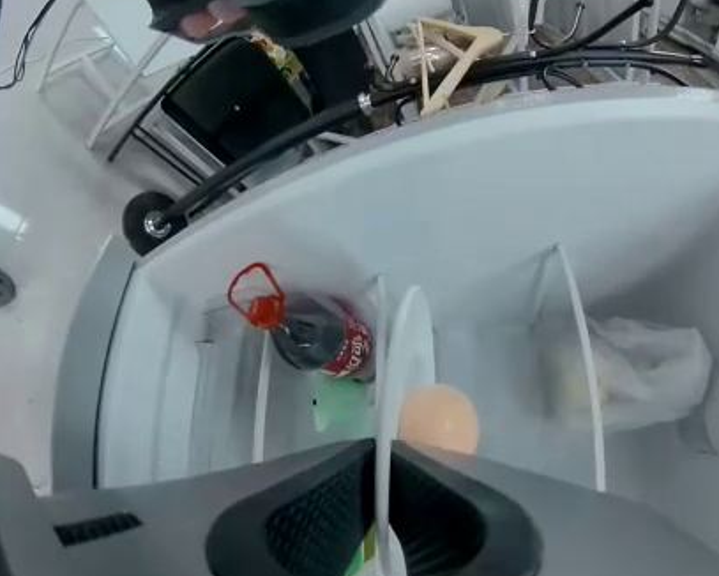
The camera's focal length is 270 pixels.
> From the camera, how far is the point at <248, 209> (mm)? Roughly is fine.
Maybe 243 mm.
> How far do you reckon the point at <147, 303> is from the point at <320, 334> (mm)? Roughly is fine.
They're about 265 mm apart.
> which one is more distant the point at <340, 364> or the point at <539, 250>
That would be the point at <340, 364>.
